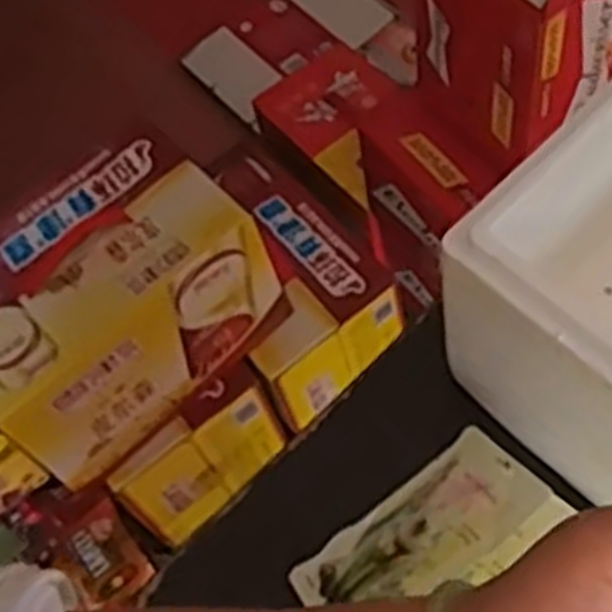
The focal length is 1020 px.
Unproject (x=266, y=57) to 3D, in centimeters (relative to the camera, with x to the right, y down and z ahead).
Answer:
(-6.6, -42.0, 170.8)

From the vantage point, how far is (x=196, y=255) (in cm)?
90.4

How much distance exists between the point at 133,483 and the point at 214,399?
109 millimetres

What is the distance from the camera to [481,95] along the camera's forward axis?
1.018m

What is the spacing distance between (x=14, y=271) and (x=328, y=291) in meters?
0.320

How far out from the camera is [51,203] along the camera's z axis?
0.947 metres

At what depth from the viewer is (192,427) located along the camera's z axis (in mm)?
1050

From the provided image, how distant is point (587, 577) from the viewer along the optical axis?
271 millimetres

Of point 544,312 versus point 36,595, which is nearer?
point 36,595

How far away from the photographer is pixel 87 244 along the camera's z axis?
0.923 meters

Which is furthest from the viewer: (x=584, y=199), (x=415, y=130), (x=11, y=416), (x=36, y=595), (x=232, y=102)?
(x=232, y=102)

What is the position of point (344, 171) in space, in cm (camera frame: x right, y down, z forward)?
(5.2, -18.2, 136.6)

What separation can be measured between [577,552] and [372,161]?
99.3cm

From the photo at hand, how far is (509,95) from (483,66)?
4.2 cm

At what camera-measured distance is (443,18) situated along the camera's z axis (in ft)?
3.236

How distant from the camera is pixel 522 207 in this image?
0.532m

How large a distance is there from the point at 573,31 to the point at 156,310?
0.451 meters

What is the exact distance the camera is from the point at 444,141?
1105 millimetres

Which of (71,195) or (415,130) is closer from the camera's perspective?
(71,195)

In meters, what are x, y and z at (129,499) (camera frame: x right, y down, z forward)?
(-0.169, 0.186, 1.056)

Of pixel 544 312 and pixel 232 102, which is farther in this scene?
pixel 232 102

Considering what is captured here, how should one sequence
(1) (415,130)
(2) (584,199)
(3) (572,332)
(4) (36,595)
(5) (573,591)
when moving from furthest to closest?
1. (1) (415,130)
2. (2) (584,199)
3. (3) (572,332)
4. (4) (36,595)
5. (5) (573,591)

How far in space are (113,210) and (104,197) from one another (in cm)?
1.8
